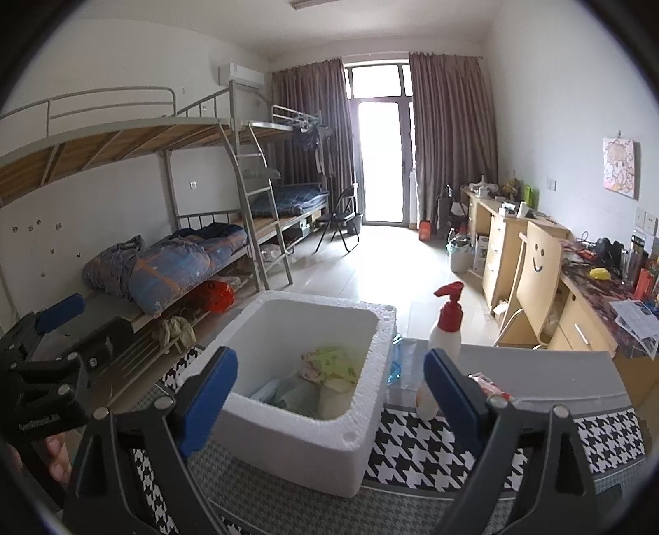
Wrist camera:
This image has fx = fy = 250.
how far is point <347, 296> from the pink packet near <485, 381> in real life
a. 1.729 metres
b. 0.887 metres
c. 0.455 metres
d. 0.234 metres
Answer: a.
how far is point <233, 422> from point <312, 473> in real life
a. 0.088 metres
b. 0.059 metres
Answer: a.
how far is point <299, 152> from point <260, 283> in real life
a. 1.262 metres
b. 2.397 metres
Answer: b.
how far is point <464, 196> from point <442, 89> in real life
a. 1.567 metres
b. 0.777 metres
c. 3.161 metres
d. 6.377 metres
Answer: a.
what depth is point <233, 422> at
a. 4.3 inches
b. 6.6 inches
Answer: b.
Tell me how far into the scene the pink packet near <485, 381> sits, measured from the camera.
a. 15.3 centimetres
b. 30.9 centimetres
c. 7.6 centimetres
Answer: b.
